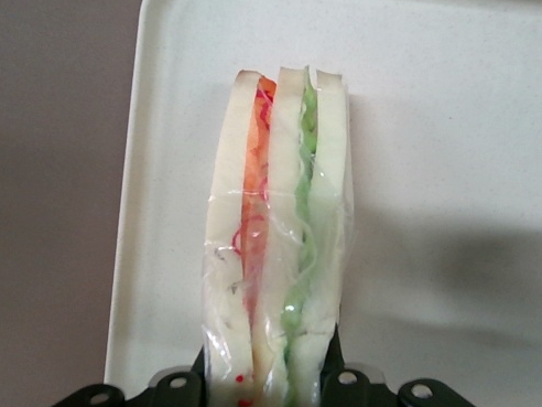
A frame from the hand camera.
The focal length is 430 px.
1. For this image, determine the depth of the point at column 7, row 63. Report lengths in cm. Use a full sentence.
Relative to the camera, the point at column 7, row 63 sits at a depth of 25.0cm.
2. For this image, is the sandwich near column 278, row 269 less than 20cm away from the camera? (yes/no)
yes
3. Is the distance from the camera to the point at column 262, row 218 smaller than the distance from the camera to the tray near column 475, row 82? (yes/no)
yes
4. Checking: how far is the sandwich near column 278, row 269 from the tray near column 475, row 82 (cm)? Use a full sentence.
The distance separating the sandwich near column 278, row 269 and the tray near column 475, row 82 is roughly 13.3cm.
